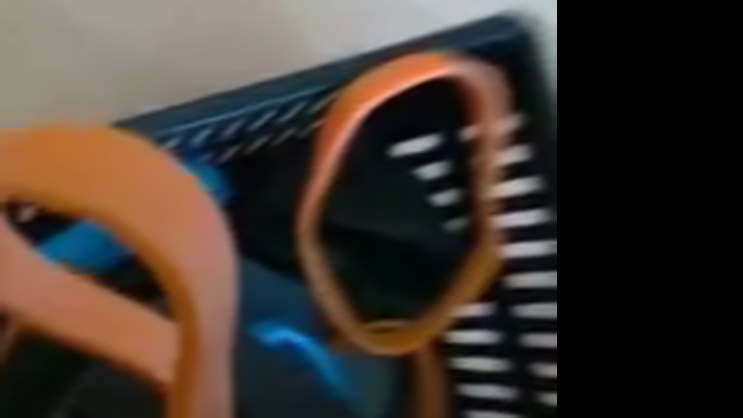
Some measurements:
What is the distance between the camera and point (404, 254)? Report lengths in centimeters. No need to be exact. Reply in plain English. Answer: The picture puts point (404, 254) at a depth of 20 centimeters.
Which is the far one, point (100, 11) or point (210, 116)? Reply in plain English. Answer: Of point (100, 11) and point (210, 116), the more remote from the camera is point (100, 11).
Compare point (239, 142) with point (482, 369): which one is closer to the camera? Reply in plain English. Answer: In the depth comparison of point (239, 142) and point (482, 369), the closer one is point (239, 142).
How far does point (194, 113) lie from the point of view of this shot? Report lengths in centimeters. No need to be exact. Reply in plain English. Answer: From the viewpoint of this photo, point (194, 113) is 16 centimeters away.
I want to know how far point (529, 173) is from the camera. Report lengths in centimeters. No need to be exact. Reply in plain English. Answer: The z-distance from the camera to point (529, 173) is 19 centimeters.
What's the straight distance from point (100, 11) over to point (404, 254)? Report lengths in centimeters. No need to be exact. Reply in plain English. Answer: Point (100, 11) and point (404, 254) are 9 centimeters apart.
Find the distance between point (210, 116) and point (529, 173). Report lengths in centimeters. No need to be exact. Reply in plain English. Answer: The distance separating point (210, 116) and point (529, 173) is roughly 7 centimeters.
